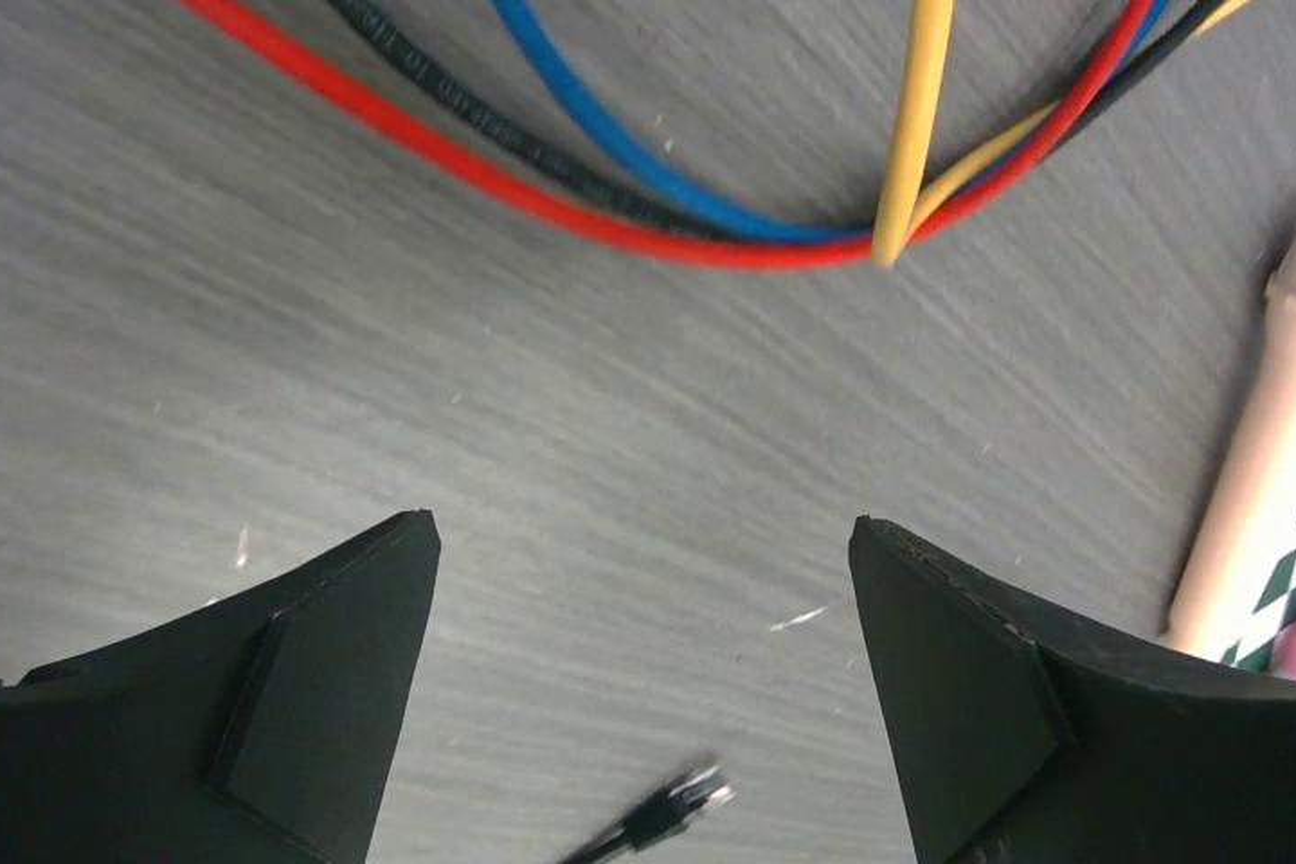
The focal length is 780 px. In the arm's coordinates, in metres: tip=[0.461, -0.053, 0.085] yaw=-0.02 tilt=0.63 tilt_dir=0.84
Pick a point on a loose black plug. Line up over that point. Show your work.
Loose black plug: at (683, 805)
Spot straight below the gripper: (530, 407)
Error right in the picture ≈ 0.051 m
Error up in the picture ≈ -0.175 m
Picture right, in the arm's axes = (cos(yaw), sin(yaw)) = (cos(-0.02), sin(-0.02)) = (1.000, -0.020)
Picture up, in the arm's axes = (-sin(yaw), cos(yaw)) = (0.020, 1.000)
Move = error right * picture right + error up * picture up = 0.051 * (1.000, -0.020) + (-0.175) * (0.020, 1.000) = (0.048, -0.176) m
New position = tip + move = (0.461, -0.053) + (0.048, -0.176) = (0.509, -0.229) m
Distance to move = sqrt(0.048^2 + (-0.176)^2) = 0.182 m
Lined up before moving (within 0.02 m)? 0.182 >= 0.02, so no
